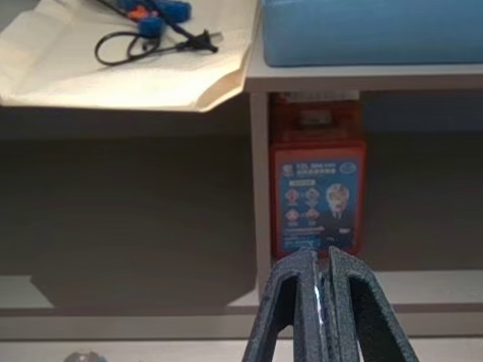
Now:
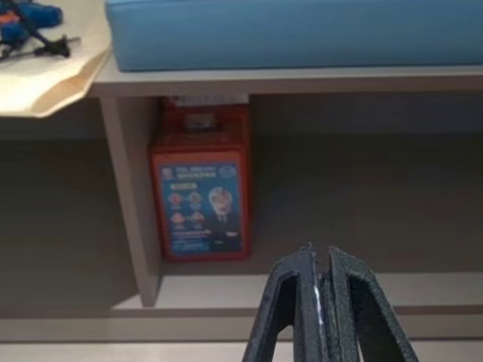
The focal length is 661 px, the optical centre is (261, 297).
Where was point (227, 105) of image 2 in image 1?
[340, 102]
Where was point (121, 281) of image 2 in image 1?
[235, 278]
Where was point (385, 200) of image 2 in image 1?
out of view
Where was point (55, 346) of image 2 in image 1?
[165, 343]
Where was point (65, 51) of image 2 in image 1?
[210, 46]
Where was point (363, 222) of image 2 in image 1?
[466, 219]
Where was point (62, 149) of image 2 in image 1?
[150, 146]
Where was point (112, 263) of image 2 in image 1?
[225, 260]
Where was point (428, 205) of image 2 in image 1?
out of view
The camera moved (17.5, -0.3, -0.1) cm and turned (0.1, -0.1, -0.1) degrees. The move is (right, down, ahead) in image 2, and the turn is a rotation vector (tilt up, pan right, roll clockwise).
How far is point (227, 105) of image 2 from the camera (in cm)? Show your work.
In image 1: (340, 102)
Lens distortion: small
With the camera's turn undone = (340, 102) rotated by (-0.1, 0.1, 0.1) degrees = (341, 103)
Parallax in x = 341 - 227 = 114 px
Pixels from centre = 341 - 261 = 80 px
Depth = (focal length · move right - pixels from centre · move ahead) / parallax = (661 · 17.5 - 80 · (-0.1)) / 114 = (11567.5 - (-8)) / 114 = 11575.5 / 114 = 101.5 cm
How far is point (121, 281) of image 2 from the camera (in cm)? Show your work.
In image 1: (235, 278)
Lens distortion: small
With the camera's turn undone = (235, 278) rotated by (-0.1, 0.1, 0.1) degrees = (236, 279)
Parallax in x = 236 - 121 = 115 px
Pixels from centre = 236 - 261 = -25 px
Depth = (focal length · move right - pixels from centre · move ahead) / parallax = (661 · 17.5 - (-25) · (-0.1)) / 115 = (11567.5 - 2.5) / 115 = 11565 / 115 = 100.6 cm
